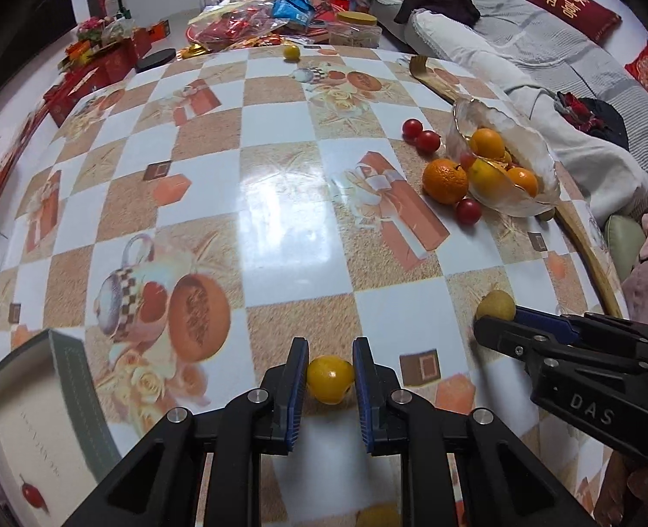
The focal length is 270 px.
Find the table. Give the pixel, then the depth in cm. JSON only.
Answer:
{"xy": [284, 223], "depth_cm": 17.1}

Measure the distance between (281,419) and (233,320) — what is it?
8.4cm

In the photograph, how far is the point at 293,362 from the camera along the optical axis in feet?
0.32

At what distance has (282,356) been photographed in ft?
0.45

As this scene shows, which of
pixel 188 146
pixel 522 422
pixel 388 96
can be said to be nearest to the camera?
pixel 522 422

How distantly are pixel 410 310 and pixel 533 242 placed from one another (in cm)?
15.5

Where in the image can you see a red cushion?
(572, 7)

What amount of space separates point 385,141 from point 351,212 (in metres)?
0.09

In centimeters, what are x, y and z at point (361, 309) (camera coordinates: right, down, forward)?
(2.2, 2.7, 15.2)

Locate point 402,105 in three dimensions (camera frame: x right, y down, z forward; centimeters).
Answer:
(8.5, -17.5, 24.8)

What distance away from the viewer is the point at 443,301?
0.16 metres

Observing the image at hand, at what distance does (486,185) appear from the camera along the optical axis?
0.553 ft

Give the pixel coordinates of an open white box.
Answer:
[39,435]

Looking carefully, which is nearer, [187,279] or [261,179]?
[187,279]

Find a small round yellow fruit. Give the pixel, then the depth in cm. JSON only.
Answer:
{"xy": [330, 378], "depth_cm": 10.5}

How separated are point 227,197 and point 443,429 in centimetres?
18.2

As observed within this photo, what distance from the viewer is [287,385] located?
0.273 feet

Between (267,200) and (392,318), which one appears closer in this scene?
(392,318)

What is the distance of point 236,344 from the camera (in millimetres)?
138

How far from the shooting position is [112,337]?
0.13 m

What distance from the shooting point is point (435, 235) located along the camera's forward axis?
17.9cm
